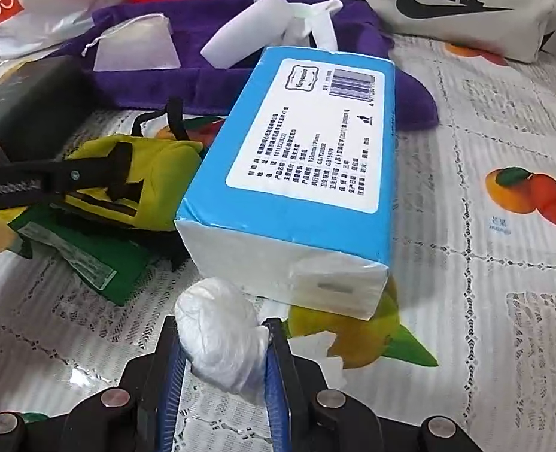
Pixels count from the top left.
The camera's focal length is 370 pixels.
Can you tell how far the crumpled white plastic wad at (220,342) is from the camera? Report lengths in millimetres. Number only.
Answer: 107
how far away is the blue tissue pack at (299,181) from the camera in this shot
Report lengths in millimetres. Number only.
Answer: 153
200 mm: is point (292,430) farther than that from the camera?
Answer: No
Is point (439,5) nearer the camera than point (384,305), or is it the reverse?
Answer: point (384,305)
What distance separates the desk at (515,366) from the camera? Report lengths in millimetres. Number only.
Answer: 151
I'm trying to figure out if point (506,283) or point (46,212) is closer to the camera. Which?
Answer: point (506,283)
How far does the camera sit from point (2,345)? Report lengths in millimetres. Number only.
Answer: 163
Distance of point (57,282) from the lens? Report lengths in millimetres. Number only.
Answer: 191
